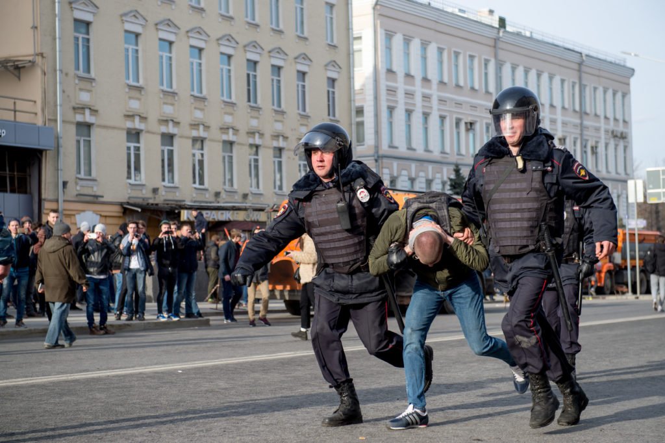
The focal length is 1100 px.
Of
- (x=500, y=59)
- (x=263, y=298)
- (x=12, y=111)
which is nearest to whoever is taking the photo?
(x=263, y=298)

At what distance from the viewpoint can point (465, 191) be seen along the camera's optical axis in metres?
7.21

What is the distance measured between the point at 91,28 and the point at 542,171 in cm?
2828

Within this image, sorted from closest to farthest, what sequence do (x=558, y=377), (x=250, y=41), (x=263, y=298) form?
(x=558, y=377) → (x=263, y=298) → (x=250, y=41)

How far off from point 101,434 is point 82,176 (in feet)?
88.4

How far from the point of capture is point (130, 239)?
19.0 meters

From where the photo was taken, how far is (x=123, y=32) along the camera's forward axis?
34438 mm

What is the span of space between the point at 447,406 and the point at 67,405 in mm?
2819

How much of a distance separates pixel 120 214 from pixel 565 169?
1124 inches

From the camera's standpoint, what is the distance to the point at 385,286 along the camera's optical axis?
23.4ft

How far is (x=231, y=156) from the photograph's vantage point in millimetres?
39438

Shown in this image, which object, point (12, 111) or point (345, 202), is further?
point (12, 111)

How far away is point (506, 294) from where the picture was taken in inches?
284

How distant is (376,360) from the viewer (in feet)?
38.0

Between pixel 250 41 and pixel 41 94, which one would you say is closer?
pixel 41 94

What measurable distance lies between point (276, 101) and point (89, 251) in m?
25.0

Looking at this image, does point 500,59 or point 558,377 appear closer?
point 558,377

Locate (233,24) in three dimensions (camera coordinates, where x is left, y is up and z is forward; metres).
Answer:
(3.55, 7.07, 39.31)

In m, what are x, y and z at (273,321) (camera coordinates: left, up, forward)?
(1.14, -1.92, 21.06)

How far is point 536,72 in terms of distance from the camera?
61.7 metres

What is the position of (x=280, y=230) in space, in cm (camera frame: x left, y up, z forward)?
(36, -6, 749)

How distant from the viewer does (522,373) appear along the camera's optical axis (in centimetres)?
761

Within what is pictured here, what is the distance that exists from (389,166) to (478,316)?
43.5 m
